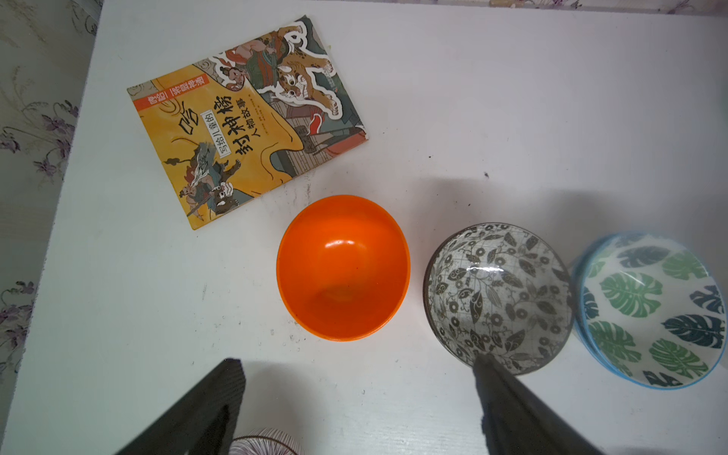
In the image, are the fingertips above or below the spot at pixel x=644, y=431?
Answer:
In the image, the fingertips are above the spot at pixel x=644, y=431.
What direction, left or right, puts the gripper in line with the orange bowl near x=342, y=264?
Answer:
That's left.
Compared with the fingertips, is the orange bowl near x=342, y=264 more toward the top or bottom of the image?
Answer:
The orange bowl near x=342, y=264 is nearer the top of the image than the fingertips.
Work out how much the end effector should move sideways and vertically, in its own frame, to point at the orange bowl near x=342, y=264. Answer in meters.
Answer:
The gripper should go 0.018 meters to the left and 0.066 meters down.
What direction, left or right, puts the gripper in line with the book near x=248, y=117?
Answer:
That's left.
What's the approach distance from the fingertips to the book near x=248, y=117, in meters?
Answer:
Approx. 0.267 meters.
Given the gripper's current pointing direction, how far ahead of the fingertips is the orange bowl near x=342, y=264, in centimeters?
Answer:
15.6 centimeters.
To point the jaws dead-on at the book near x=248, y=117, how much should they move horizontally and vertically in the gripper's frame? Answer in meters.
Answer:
To line the gripper up with the book near x=248, y=117 in its own frame, it should move 0.133 meters to the left and 0.056 meters up.
